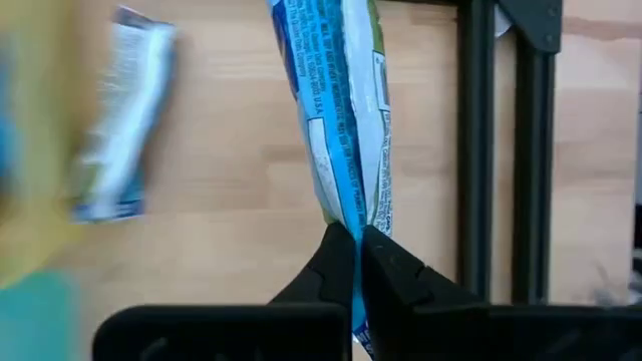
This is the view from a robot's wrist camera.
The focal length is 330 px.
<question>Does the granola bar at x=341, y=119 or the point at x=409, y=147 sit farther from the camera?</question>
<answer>the point at x=409, y=147</answer>
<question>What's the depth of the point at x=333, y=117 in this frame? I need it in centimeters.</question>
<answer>approx. 9.7 centimeters</answer>
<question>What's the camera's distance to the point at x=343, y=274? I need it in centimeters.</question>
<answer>approx. 7.0 centimeters</answer>
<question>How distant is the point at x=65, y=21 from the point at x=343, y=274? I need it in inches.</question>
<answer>approx. 9.8 inches</answer>
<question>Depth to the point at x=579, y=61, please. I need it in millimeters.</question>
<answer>approx. 275 millimeters</answer>
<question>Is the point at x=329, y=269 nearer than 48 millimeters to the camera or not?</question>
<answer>no</answer>
